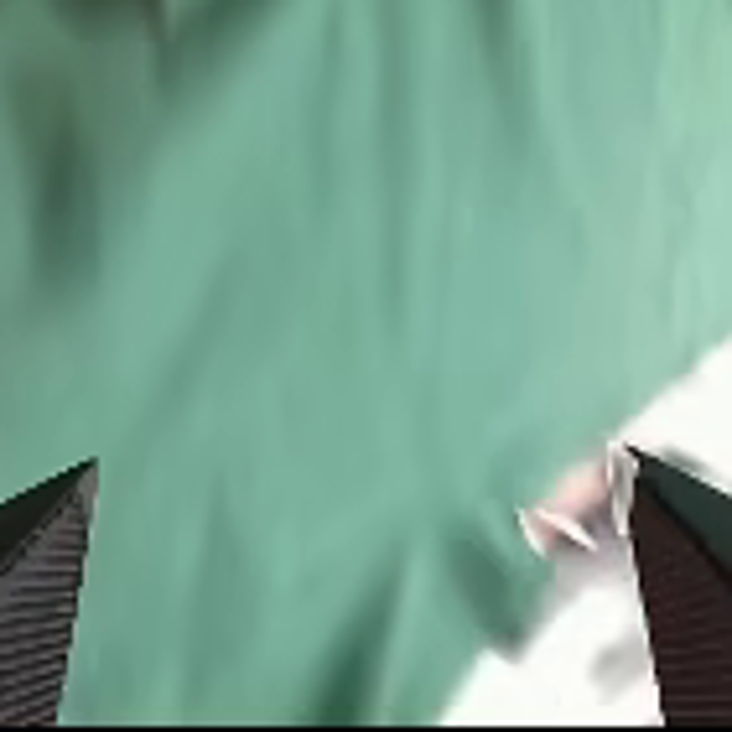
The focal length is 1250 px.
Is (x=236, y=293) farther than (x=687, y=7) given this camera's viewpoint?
No

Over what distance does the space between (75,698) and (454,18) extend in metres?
0.186

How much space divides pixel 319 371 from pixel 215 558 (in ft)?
0.174

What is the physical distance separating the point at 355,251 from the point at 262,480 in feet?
0.203

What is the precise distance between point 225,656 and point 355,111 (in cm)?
14.6

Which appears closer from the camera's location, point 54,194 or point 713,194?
point 54,194

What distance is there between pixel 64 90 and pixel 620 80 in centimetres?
22.8

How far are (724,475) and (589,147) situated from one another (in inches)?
14.33

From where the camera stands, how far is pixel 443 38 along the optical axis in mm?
309

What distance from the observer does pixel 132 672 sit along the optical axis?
29.9cm

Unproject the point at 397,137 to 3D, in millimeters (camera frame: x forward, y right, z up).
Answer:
(308, 8, 57)

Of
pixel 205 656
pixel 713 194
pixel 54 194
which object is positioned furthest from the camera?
pixel 713 194

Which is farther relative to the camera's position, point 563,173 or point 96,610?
point 563,173

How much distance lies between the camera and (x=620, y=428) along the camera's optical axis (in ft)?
1.687

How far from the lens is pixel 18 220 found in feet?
0.729

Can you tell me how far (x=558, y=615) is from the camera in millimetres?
556

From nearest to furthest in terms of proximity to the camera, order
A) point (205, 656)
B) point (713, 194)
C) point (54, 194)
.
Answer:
point (54, 194) → point (205, 656) → point (713, 194)

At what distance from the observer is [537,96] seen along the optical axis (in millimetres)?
357

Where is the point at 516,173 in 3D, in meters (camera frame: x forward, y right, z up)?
(0.364, 0.044, 0.056)

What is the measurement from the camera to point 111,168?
0.772 ft

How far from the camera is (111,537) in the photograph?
27.5 centimetres

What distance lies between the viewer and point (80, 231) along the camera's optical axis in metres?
0.235

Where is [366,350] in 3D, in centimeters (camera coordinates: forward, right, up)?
(33.1, 0.0, 0.4)
